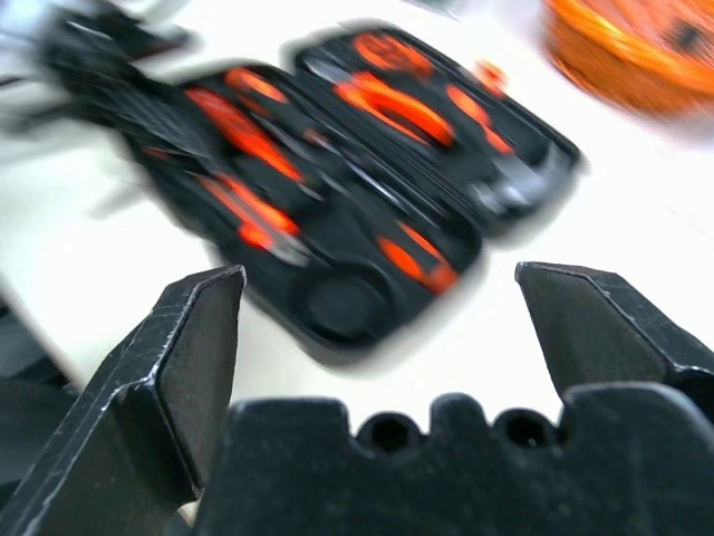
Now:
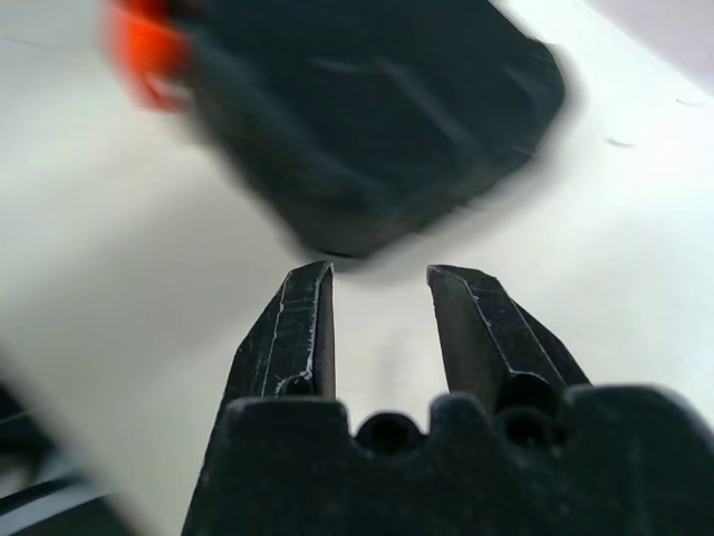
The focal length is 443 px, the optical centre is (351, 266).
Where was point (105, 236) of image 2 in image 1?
hidden
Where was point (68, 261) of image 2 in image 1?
hidden
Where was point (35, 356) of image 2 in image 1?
hidden
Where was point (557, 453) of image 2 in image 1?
on the gripper
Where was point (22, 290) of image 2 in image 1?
hidden
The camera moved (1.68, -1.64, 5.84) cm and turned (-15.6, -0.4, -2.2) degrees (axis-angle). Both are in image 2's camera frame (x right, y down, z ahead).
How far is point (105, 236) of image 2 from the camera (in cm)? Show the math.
Match in image 1: hidden, so can't triangulate
Estimated depth ≈ 17.7 cm
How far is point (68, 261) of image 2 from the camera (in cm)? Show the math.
Match in image 1: hidden, so can't triangulate
Estimated depth ≈ 17.1 cm
